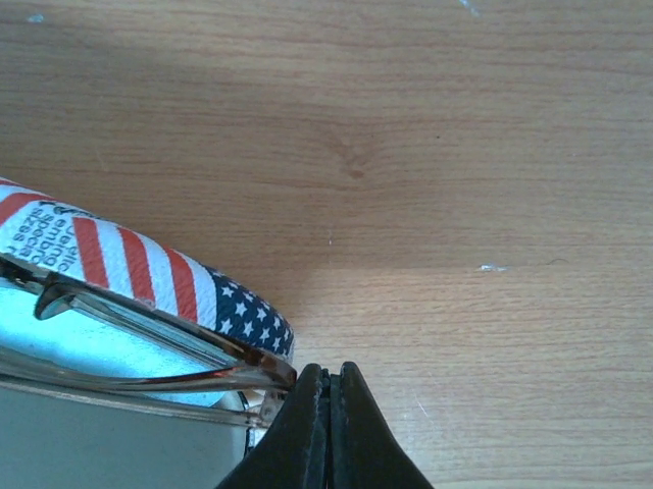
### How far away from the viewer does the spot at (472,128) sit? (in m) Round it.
0.12 meters

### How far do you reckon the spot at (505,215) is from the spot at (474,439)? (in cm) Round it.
8 centimeters

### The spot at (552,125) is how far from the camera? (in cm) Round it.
12 centimeters

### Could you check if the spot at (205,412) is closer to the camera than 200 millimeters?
Yes

